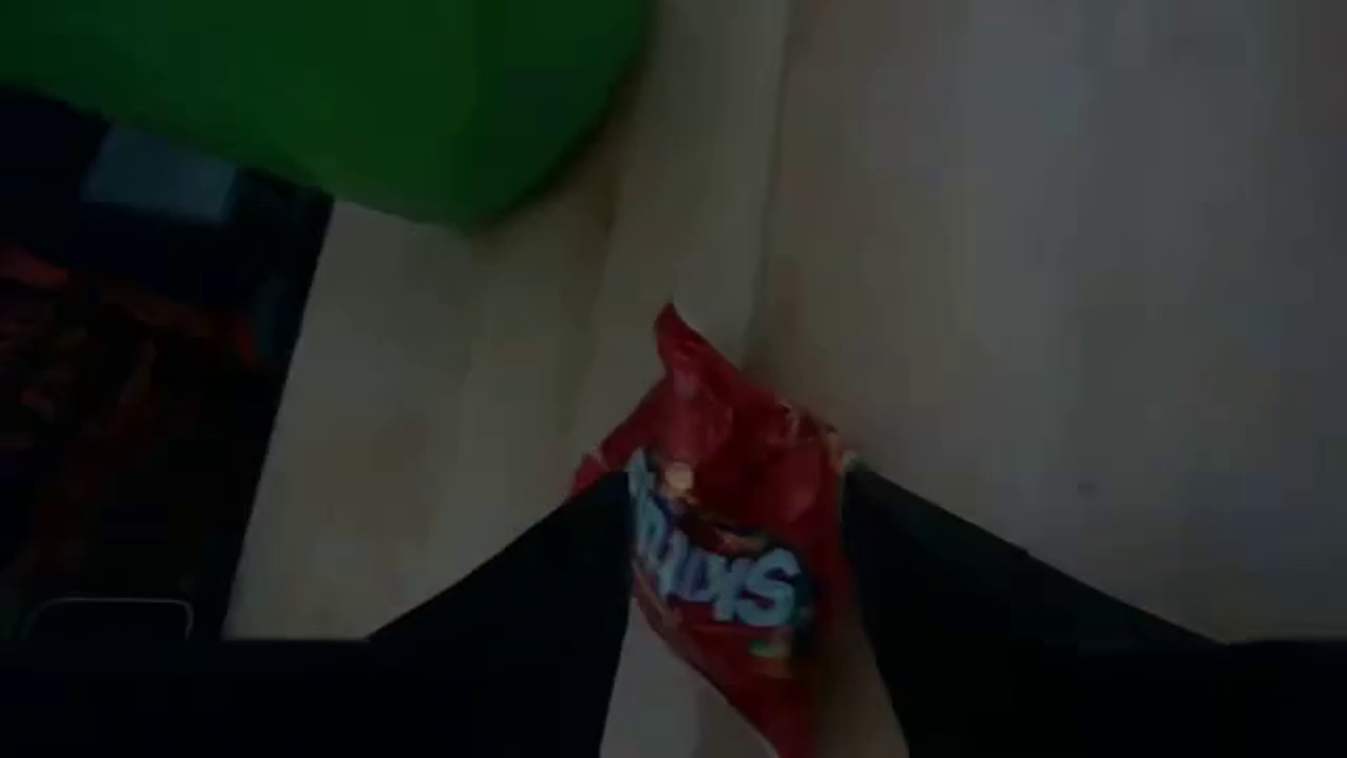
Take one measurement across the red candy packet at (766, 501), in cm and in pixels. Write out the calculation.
Actual size ≈ 4.9 cm
Edges: (648, 620), (834, 434)
Size in pixels = √((834 − 648)² + (620 − 434)²) = 263 px
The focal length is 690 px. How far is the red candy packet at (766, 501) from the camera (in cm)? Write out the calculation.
Depth = focal length × actual size / size in pixels = 690 × 4.9 / 263 = 12.9 cm
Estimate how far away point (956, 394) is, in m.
0.13
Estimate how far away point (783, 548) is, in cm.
12.2
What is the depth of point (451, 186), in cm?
18.0
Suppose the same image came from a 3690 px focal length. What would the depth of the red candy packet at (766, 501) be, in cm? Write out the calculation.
Depth = focal length × actual size / size in pixels = 3690 × 4.9 / 263 = 68.7 cm
